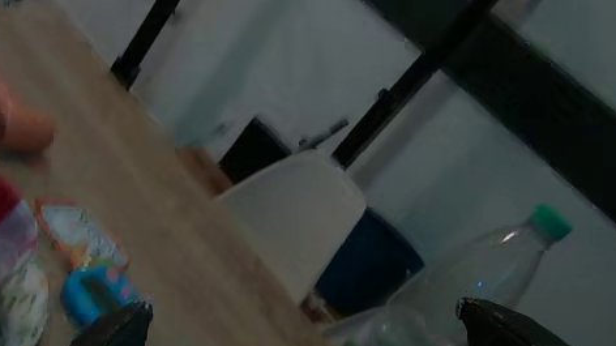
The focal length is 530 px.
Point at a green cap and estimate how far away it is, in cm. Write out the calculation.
Location: (547, 217)
Endpoints: (535, 208), (565, 235)
Size in the image = sqrt((565 - 535)^2 + (235 - 208)^2) = 40 px
True size ≈ 3.1 cm
Depth = focal length * true size / size in the image = 530 * 3.1 / 40 = 41.1 cm
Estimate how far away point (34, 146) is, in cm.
52.3
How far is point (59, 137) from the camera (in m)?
0.591
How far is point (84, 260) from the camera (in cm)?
46.2
